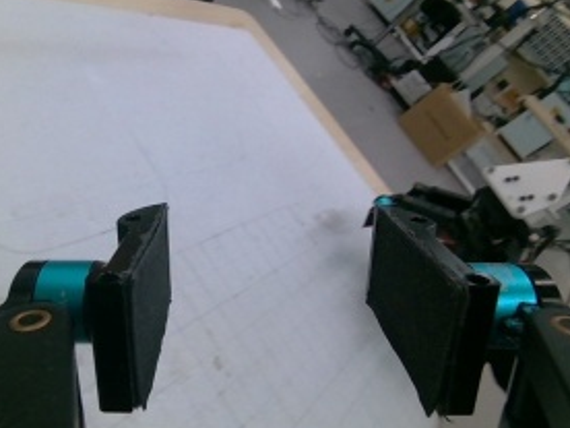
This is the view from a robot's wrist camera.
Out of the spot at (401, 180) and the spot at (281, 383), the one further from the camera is the spot at (401, 180).
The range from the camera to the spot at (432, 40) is 3.874 metres.
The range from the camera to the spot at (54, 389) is 0.051 metres.
